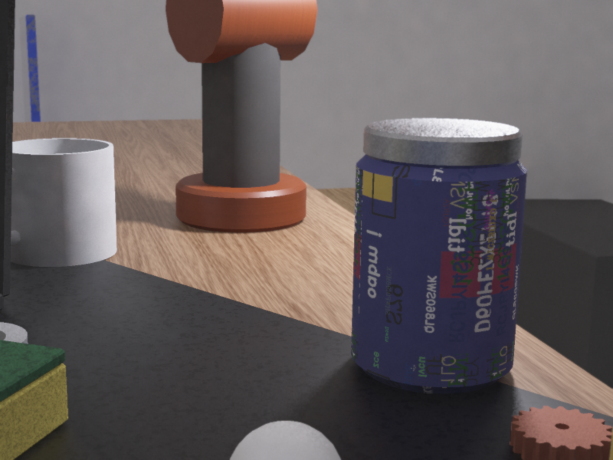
> please estimate depth for the gear located at x=559, y=435
It's 397 mm away.
> depth of the point at x=94, y=298
Depth: 607 mm.
> The point at x=462, y=329 vs the point at x=544, y=252, which is nearer the lens?
The closer one is the point at x=462, y=329.
